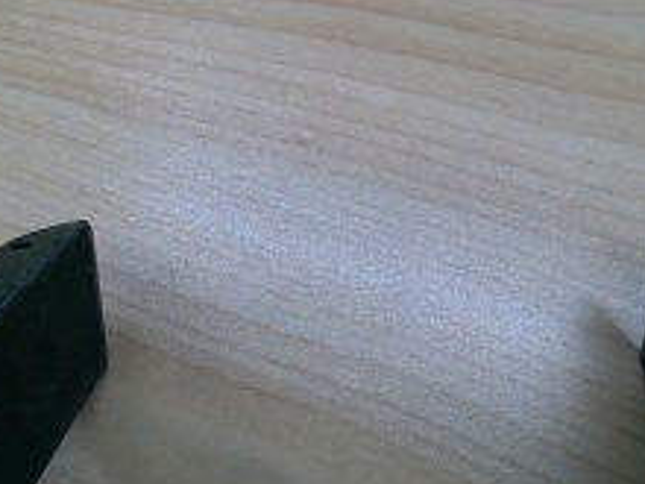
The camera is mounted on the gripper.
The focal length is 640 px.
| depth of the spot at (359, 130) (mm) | 119 |
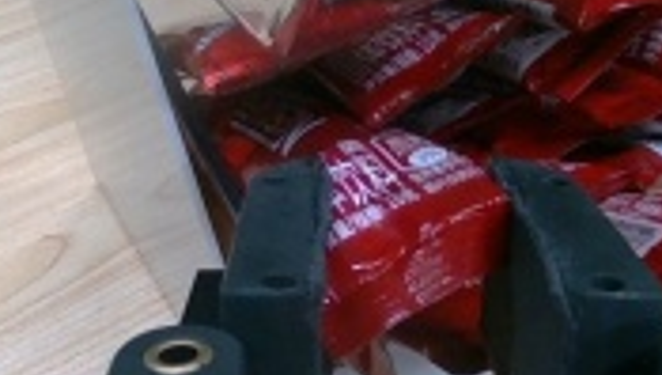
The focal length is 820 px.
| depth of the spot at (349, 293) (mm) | 86 |
